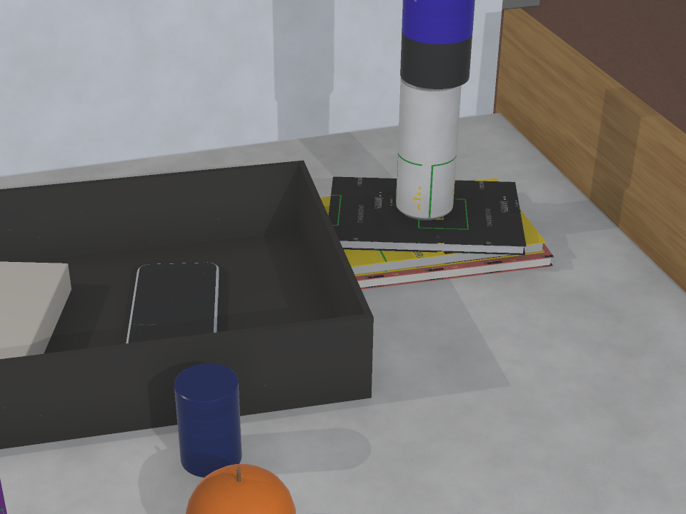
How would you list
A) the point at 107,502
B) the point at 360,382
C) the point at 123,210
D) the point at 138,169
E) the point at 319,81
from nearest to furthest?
the point at 107,502, the point at 360,382, the point at 123,210, the point at 138,169, the point at 319,81

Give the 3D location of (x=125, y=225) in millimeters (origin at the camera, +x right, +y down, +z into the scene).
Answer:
(-197, -29, 1046)

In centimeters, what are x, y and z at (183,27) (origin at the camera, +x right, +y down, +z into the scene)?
(-17.0, -24.4, 122.7)

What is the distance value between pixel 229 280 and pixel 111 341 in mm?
127

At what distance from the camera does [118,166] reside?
120.8 centimetres

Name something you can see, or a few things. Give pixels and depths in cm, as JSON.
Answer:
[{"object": "phone", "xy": [174, 301], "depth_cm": 97.3}, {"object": "can", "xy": [426, 150], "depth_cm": 101.3}]

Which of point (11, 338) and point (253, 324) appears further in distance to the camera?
point (253, 324)

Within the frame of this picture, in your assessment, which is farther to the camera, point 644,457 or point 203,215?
point 203,215

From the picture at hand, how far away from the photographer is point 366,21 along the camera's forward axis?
4.226 feet

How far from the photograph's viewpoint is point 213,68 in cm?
126.1

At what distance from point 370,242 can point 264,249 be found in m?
0.10

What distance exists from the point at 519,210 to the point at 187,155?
1.223 feet

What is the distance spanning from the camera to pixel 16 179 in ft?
3.88

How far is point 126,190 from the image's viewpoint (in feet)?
3.38

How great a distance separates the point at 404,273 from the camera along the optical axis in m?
1.01

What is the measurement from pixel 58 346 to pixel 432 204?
0.35 metres

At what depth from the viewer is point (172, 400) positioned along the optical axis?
2.760 feet

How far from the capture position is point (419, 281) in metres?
1.02
